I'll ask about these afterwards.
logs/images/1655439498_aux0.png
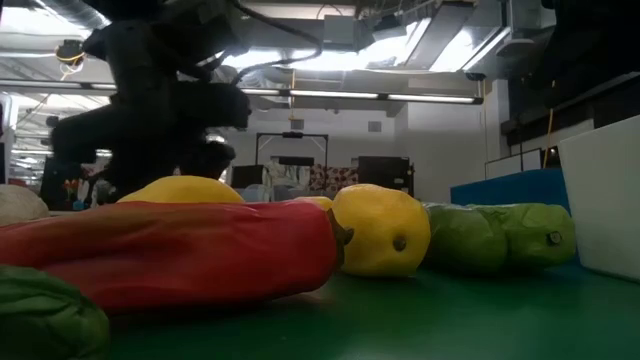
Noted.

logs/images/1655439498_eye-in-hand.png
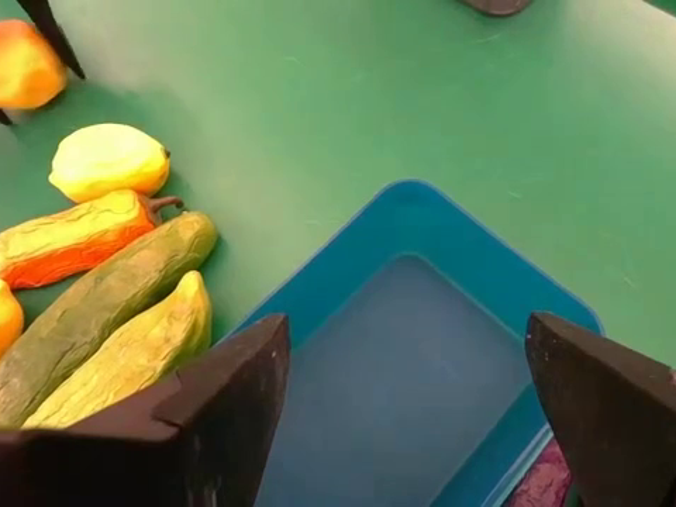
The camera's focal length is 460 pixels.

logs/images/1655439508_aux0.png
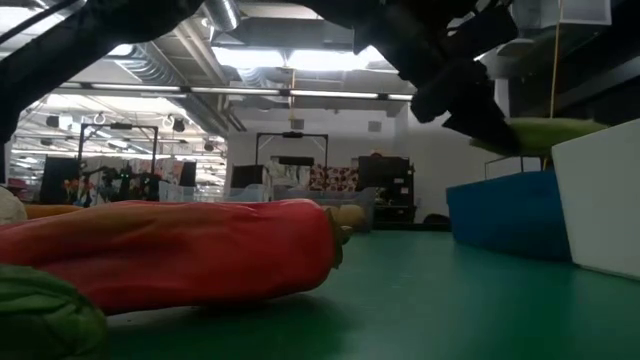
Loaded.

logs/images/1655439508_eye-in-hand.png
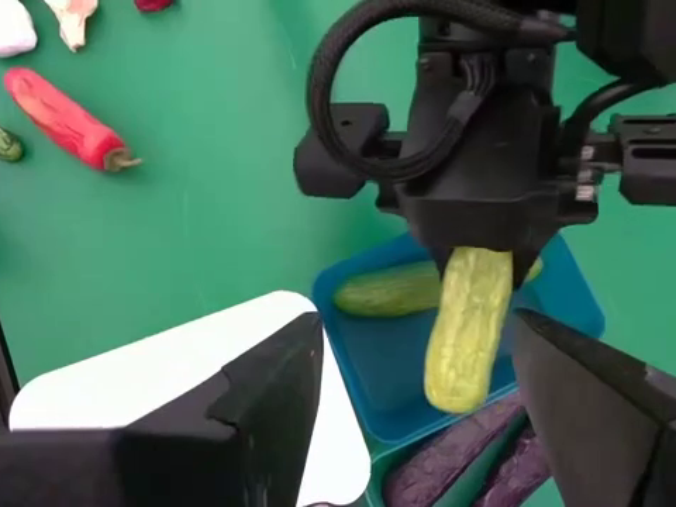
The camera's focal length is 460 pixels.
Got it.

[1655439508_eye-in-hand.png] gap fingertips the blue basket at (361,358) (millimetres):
278
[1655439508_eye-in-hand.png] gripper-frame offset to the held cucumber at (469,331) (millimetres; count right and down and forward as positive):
[32, 47, 79]
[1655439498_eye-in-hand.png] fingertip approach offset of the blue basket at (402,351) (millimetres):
136
